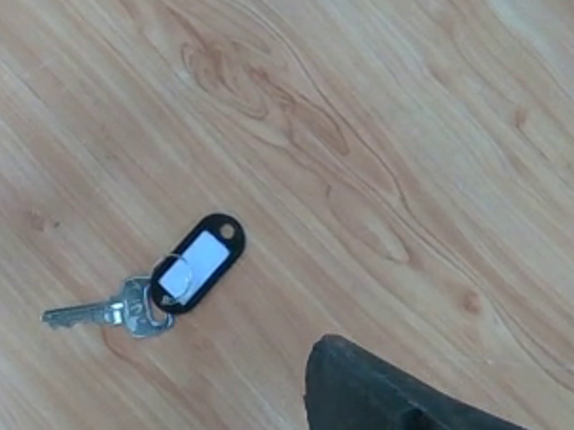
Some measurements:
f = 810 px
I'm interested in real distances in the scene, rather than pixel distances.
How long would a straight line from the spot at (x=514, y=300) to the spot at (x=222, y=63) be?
6.2 inches
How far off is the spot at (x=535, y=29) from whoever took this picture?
15.5 inches
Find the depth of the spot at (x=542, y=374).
14.3 inches
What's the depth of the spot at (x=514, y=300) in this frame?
14.4 inches
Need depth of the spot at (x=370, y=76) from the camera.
14.6 inches
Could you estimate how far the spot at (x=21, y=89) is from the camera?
13.1 inches
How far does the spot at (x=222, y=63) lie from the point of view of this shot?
14.0 inches
